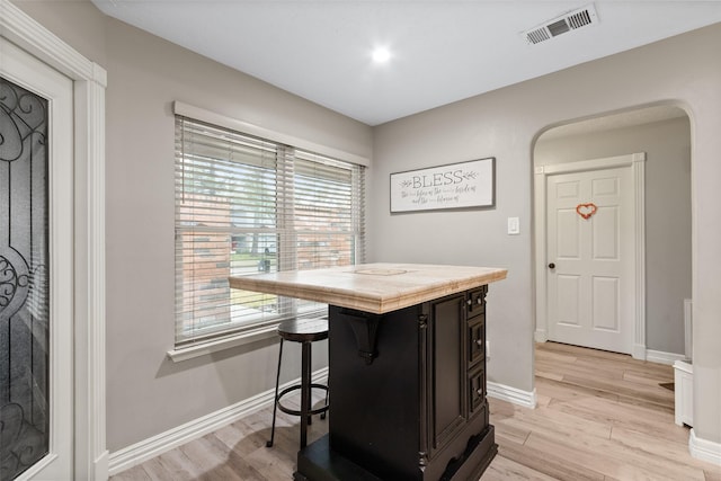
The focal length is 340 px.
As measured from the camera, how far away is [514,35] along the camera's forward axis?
193cm

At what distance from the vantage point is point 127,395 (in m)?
1.80

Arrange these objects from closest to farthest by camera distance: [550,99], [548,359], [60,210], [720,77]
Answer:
1. [60,210]
2. [720,77]
3. [550,99]
4. [548,359]

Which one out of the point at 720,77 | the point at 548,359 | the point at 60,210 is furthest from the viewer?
the point at 548,359

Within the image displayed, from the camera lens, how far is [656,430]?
6.94 feet

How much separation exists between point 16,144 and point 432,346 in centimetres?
189

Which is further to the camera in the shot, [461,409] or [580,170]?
[580,170]

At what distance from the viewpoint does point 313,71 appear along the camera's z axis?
7.61 feet

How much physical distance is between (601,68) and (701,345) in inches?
68.3

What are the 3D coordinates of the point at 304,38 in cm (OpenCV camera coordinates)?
(-32, -115, 195)

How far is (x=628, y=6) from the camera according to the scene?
1.70m

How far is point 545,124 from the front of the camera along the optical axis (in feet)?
7.88

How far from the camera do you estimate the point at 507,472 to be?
5.75 ft

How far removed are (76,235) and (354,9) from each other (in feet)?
5.66

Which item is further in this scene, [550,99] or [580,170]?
[580,170]

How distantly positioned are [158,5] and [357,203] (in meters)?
2.07

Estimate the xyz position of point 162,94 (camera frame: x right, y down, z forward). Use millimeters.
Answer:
(-1123, -832, 1938)

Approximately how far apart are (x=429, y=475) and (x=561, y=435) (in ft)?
3.78

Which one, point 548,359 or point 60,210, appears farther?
point 548,359

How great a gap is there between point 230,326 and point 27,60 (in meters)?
1.66

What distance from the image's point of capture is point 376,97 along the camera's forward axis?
9.00 feet

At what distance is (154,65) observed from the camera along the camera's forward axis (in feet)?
6.26

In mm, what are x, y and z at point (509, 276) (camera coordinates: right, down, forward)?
(1109, 268, 2537)
